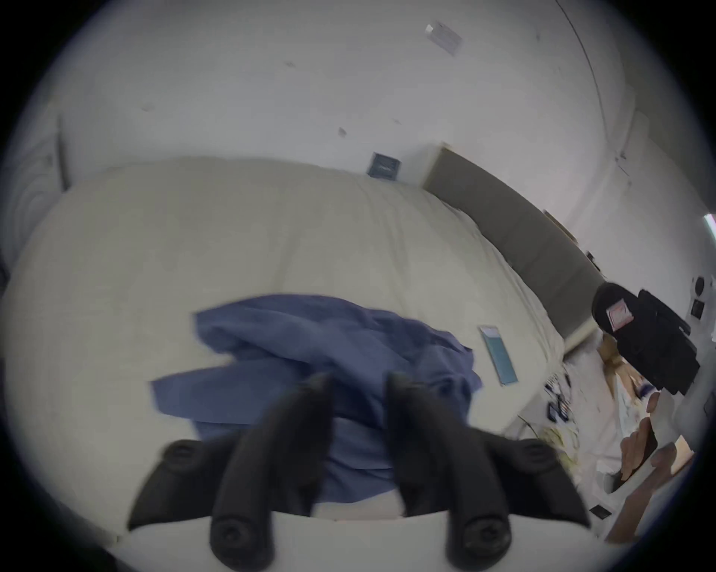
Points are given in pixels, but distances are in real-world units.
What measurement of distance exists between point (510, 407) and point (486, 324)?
22.4 centimetres

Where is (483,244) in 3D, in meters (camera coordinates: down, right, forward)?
(-0.185, 0.535, 0.800)

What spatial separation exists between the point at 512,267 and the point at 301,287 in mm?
837

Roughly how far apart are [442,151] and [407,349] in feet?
4.015

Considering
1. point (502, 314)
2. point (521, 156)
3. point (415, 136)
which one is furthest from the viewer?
point (521, 156)

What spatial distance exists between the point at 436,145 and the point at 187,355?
1.489 metres

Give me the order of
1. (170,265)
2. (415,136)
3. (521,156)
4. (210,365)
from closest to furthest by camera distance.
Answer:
(210,365), (170,265), (415,136), (521,156)

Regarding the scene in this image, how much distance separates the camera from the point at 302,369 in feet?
0.875

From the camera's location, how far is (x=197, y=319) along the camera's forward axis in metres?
0.250

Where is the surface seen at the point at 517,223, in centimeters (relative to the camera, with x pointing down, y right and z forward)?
(-27.0, 67.2, 70.6)

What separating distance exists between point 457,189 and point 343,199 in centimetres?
68.6

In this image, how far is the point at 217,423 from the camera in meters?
0.178

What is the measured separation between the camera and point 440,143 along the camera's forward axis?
1.074 m

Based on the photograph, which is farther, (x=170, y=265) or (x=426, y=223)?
(x=426, y=223)

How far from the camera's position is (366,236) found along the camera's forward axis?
0.548 m

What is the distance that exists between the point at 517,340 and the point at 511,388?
0.176 m

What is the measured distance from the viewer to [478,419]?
0.989 ft

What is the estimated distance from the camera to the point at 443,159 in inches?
40.80

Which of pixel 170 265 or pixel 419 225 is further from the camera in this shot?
pixel 419 225

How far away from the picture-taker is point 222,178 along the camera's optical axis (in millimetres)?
536

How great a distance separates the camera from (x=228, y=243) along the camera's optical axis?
36.4 centimetres

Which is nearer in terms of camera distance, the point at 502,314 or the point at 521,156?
the point at 502,314

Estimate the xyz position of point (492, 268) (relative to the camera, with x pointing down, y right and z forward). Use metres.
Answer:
(-0.071, 0.504, 0.698)
